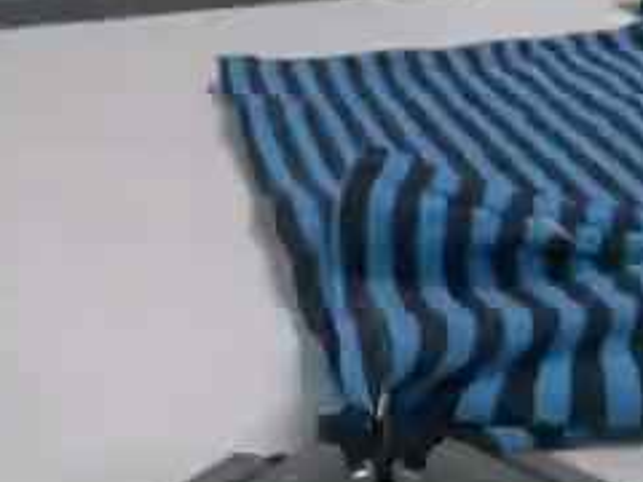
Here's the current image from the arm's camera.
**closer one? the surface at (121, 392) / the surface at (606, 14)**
the surface at (121, 392)

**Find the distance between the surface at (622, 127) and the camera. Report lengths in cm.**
38.5 centimeters

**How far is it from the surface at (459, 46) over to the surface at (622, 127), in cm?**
11.4 centimeters

